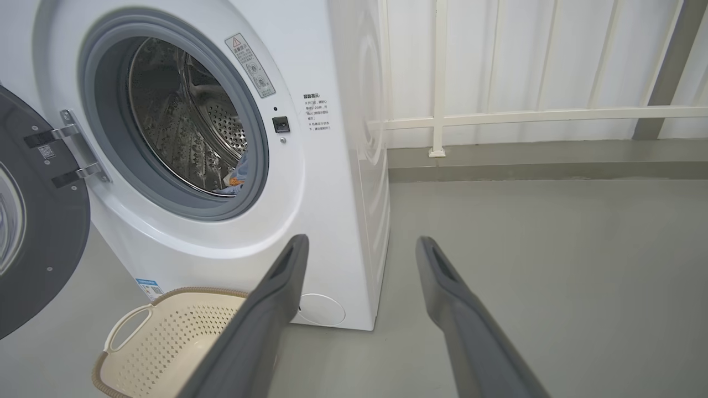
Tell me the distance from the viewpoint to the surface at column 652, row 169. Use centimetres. approximately 91.2 cm
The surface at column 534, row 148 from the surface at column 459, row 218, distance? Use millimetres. approximately 526 mm
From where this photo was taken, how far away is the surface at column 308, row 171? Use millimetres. approximately 382 mm
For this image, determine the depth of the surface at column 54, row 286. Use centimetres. approximately 44.0 cm
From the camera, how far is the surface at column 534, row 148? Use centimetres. approximately 109.0 cm
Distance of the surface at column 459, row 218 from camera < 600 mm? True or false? false
